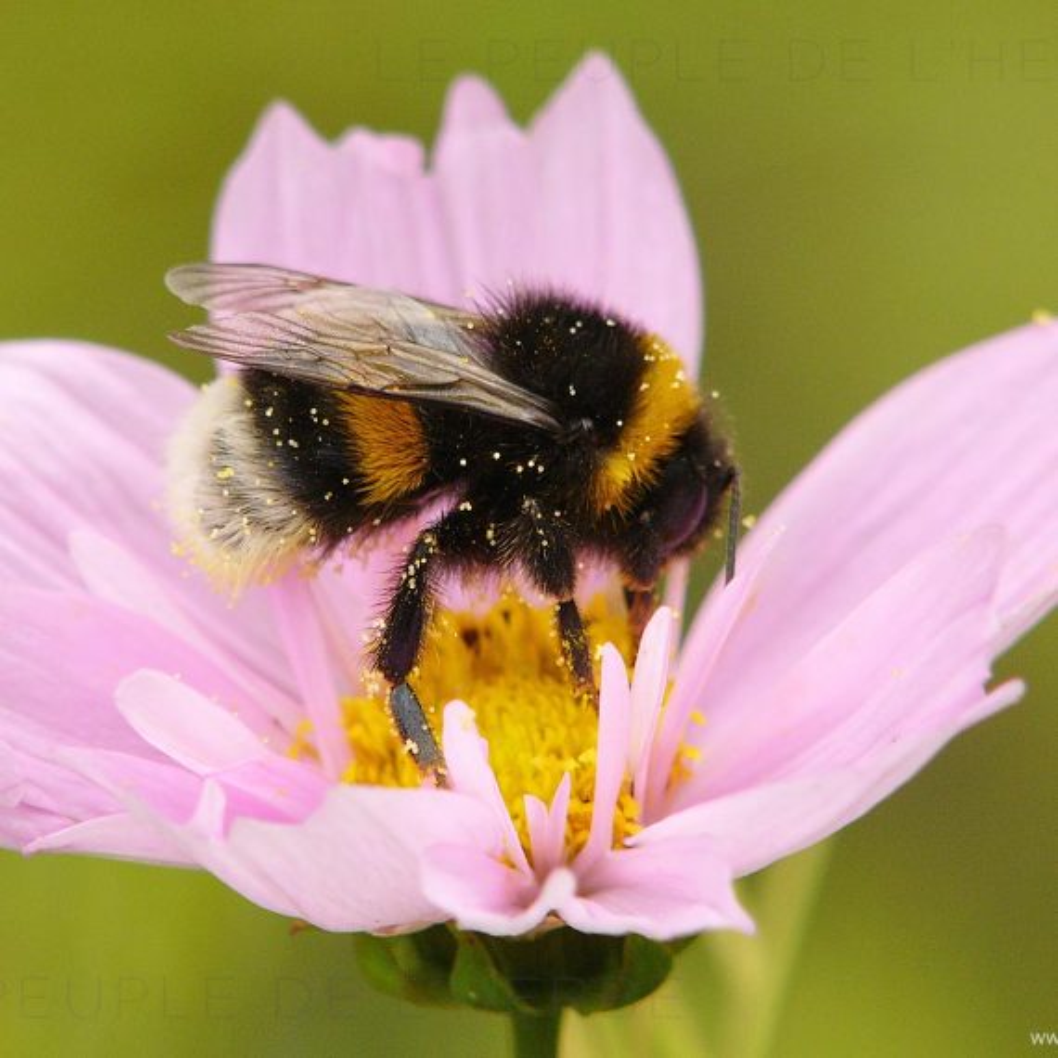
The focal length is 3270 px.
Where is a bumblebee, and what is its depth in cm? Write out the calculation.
Pixel: (446, 442)
Edge pixels: (195, 409), (735, 498)
Size in pixels = √((735 − 195)² + (498 − 409)²) = 547 px
Actual size ≈ 1.6 cm
Distance = focal length × actual size / size in pixels = 3270 × 1.6 / 547 = 9.6 cm
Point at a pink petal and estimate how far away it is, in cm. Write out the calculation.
Pixel: (477, 205)
Edge pixels: (221, 193), (685, 216)
Size in pixels = √((685 − 221)² + (216 − 193)²) = 465 px
Actual size ≈ 1.6 cm
Distance = focal length × actual size / size in pixels = 3270 × 1.6 / 465 = 11.3 cm
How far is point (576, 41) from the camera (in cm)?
15.4
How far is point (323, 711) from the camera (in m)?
0.102
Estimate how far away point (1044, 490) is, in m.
0.101
